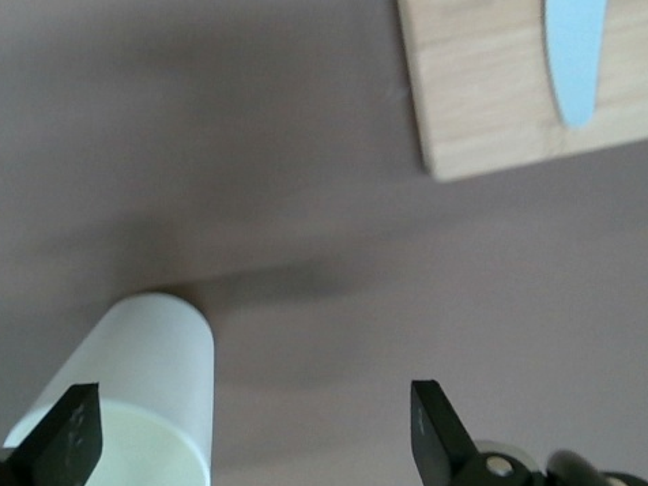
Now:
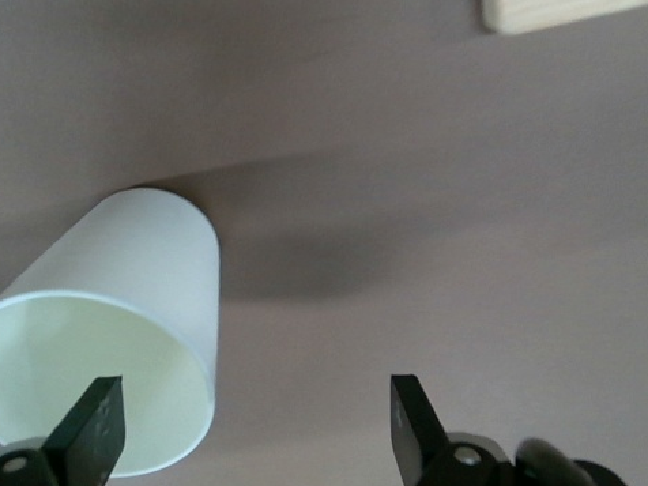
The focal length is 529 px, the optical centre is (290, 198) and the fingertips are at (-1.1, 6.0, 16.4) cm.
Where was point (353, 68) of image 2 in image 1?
[323, 199]
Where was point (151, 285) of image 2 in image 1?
[159, 387]
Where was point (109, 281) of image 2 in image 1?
[126, 386]
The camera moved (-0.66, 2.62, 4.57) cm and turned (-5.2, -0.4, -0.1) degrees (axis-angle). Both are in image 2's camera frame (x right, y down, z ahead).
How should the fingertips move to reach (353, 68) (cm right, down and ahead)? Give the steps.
Match in image 1: (323, 199)
Lens distortion: small
Without the rotation = (323, 199) rotated by (5.2, 0.4, 0.1) degrees = (327, 151)
Disparity in y = 151 − 68 = 83 px
Pixels from centre = 151 − 198 = -47 px
Depth = (focal length × move down − pixels from centre × move ahead) / disparity = (529 × 2.62 − (-47) × 4.57) / 83 = (1385.98 − (-214.79)) / 83 = 1600.77 / 83 = 19.3 cm
Right of the camera = (x − centre x) × depth / focal length = (353 − 290) × 19.3 / 529 = 2.3 cm
Down from the camera = (y − centre y) × depth / focal length = (68 − 198) × 19.3 / 529 = -4.7 cm
From the fingertips = (right, down, depth) − fingertips = (2.3, -4.7, 19.3) − (-1.1, 6.0, 16.4) = (3.4, -10.7, 2.9) cm
Would closing now pinch that exact spot? no
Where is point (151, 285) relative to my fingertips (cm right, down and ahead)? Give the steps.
Match in image 1: (159, 387)
Lens distortion: small
Without the rotation = (159, 387) rotated by (5.2, 0.4, 0.1) degrees = (166, 334)
Disparity in y = 334 − 285 = 49 px
Pixels from centre = 334 − 198 = 136 px
Depth = (focal length × move down − pixels from centre × move ahead) / disparity = (529 × 2.62 − 136 × 4.57) / 49 = (1385.98 − 621.52) / 49 = 764.46 / 49 = 15.6 cm
Right of the camera = (x − centre x) × depth / focal length = (151 − 290) × 15.6 / 529 = -4.1 cm
Down from the camera = (y − centre y) × depth / focal length = (285 − 198) × 15.6 / 529 = 2.6 cm
From the fingertips = (right, down, depth) − fingertips = (-4.1, 2.6, 15.6) − (-1.1, 6.0, 16.4) = (-3.0, -3.4, -0.8) cm
Would closing now pinch that exact spot? no
